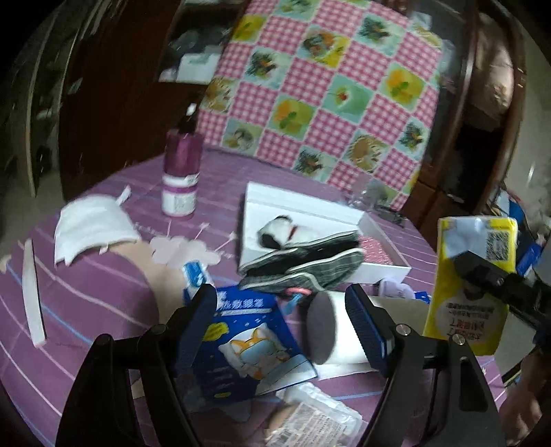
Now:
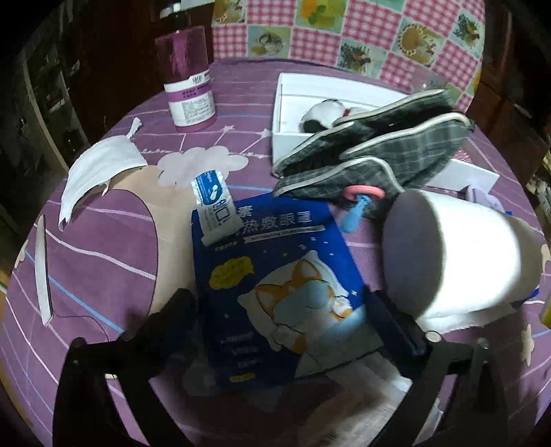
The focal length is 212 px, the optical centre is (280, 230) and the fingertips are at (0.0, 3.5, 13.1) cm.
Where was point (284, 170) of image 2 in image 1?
[247, 271]
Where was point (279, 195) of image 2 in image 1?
[244, 289]
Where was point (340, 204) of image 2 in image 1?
[282, 297]
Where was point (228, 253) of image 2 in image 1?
[211, 320]
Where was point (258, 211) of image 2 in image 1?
[230, 296]
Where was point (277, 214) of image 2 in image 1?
[242, 299]
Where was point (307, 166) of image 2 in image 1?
[263, 270]
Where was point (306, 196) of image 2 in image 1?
[262, 291]
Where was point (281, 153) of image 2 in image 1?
[246, 260]
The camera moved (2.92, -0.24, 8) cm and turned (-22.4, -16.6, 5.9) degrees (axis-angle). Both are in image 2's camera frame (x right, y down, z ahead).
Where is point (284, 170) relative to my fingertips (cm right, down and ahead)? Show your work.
In image 1: (247, 271)
Lens distortion: small
Corrected for the turn = (247, 271) rotated by (22.4, 16.6, -5.9) degrees = (310, 187)
Shift in x = 310 - 284 = 26 px
Pixels from centre = 310 - 280 = 30 px
Depth = (focal length × move right - pixels from centre × move ahead) / shift = (212 × 2.92 - 30 × 8) / 26 = (619.04 - 240) / 26 = 379.04 / 26 = 14.6 cm
Right of the camera ≈ 0.3 cm
Down from the camera ≈ -4.3 cm
From the fingertips = (right, down, depth) - fingertips = (0.3, -4.3, 14.6) - (0.0, 3.5, 13.1) = (0.3, -7.8, 1.5) cm
If I closed now, would that point be between the fingertips? no
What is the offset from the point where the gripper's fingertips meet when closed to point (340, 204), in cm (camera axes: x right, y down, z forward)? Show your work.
In image 1: (282, 297)
Lens distortion: small
Corrected for the turn = (282, 297) rotated by (22.4, 16.6, -5.9) degrees = (347, 209)
Shift in x = 347 - 340 = 7 px, too small to triangulate
Depth by eye ≈ 14.6 cm
Right of the camera ≈ 4.3 cm
Down from the camera ≈ -1.9 cm
From the fingertips = (right, down, depth) - fingertips = (4.3, -1.9, 14.6) - (0.0, 3.5, 13.1) = (4.3, -5.4, 1.5) cm
If I closed now, would that point be between the fingertips? no
